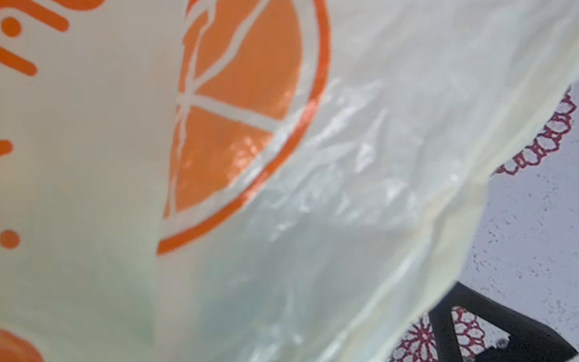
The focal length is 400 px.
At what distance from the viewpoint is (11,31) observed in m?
0.11

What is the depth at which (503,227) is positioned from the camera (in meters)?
0.74

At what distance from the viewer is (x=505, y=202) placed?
2.441 feet

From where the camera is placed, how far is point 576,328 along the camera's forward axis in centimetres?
69.8

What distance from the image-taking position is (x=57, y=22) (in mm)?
111
